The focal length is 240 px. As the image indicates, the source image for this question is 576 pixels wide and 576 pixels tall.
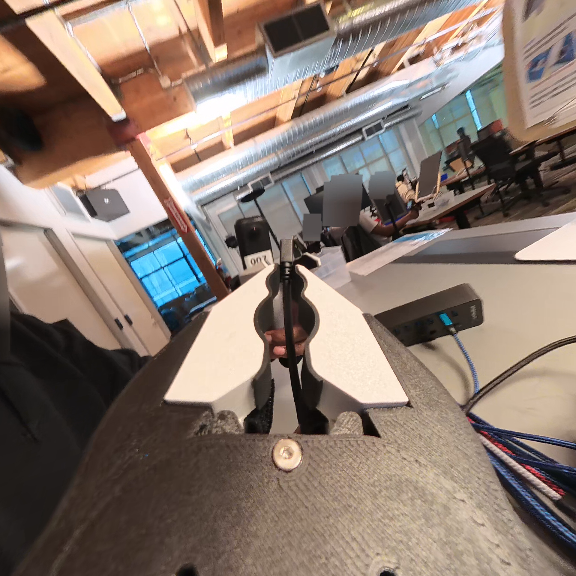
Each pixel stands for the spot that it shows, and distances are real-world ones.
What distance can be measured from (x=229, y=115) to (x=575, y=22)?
172.78 inches

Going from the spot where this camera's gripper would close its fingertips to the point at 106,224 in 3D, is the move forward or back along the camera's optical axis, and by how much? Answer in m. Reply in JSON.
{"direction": "forward", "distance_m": 3.861}

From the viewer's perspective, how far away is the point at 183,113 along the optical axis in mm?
2855

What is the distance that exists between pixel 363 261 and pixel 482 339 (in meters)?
0.605

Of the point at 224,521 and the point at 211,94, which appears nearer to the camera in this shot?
the point at 224,521

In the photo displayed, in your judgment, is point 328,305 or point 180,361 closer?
point 180,361

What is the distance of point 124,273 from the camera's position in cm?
395.6

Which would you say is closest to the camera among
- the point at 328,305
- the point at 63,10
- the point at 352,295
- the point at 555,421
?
the point at 328,305

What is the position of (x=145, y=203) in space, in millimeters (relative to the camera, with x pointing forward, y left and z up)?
(4112, 2417, 1442)

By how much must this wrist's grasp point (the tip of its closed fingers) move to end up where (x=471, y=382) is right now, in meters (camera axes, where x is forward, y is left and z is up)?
(0.056, -0.161, -0.096)

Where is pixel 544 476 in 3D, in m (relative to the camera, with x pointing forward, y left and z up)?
(0.130, -0.138, -0.101)

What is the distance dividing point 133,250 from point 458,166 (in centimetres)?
616.3

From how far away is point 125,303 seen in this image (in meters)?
3.438

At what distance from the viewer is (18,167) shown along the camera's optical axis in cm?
269.3

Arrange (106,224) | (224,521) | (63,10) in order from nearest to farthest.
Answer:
(224,521) → (63,10) → (106,224)

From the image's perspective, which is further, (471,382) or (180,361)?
(471,382)

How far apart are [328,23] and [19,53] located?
2716mm

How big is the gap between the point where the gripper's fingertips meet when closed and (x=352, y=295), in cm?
45.1

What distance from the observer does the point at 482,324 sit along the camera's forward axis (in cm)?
27.1

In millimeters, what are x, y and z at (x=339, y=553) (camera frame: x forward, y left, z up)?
(39, -8, -43)

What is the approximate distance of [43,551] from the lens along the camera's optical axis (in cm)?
4.1

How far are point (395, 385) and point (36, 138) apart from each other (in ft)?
13.381

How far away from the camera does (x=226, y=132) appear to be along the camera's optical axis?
4.186m

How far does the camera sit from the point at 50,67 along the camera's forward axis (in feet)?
7.421

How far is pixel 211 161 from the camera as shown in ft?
14.811

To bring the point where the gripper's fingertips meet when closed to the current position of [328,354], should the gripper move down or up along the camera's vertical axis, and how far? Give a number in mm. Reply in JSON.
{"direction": "down", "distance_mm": 35}

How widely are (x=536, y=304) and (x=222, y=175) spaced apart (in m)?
5.330
